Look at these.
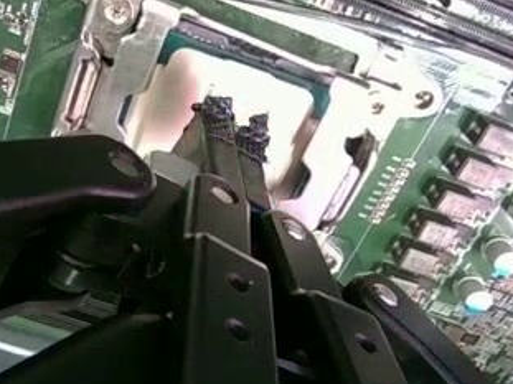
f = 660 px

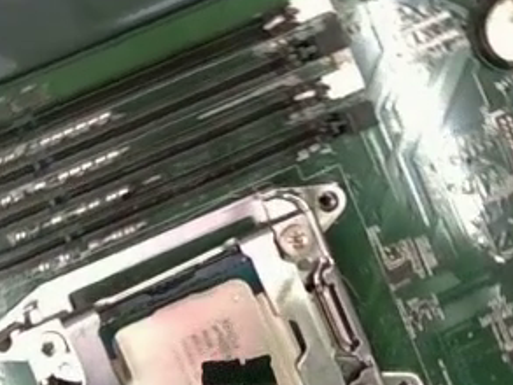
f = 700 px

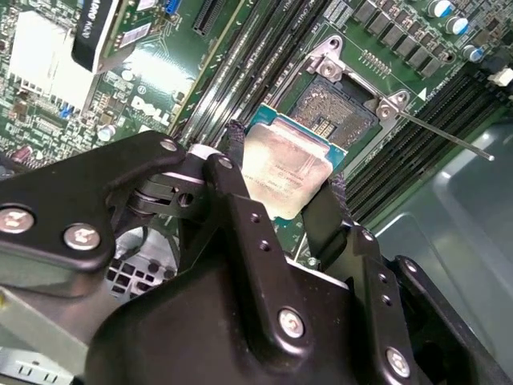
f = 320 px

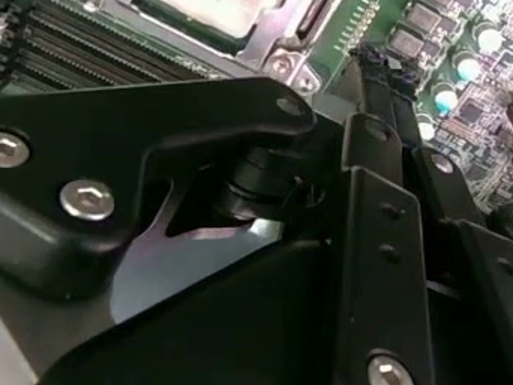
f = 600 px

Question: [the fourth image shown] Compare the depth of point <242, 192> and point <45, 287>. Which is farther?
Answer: Point <242, 192>

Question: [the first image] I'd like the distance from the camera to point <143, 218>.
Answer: 11.1 cm

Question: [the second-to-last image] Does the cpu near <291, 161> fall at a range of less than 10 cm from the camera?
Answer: No

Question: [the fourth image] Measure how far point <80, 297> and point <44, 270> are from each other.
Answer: 0.6 cm

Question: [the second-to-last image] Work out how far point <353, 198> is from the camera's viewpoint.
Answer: 24.0 cm

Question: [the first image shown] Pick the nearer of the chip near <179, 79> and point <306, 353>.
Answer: Point <306, 353>

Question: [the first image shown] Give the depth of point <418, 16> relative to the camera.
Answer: 16.5 cm

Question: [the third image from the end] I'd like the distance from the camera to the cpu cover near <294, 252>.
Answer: 18.5 cm

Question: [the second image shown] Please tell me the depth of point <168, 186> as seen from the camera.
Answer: 18.3 cm

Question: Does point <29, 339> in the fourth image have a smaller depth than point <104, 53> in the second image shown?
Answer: Yes

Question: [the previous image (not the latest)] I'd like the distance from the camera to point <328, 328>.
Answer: 7.5 cm

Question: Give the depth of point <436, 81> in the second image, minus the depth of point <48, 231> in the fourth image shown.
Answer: 12.4 cm

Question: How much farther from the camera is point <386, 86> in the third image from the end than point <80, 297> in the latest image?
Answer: 11.5 cm

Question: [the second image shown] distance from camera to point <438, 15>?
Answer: 19.1 cm

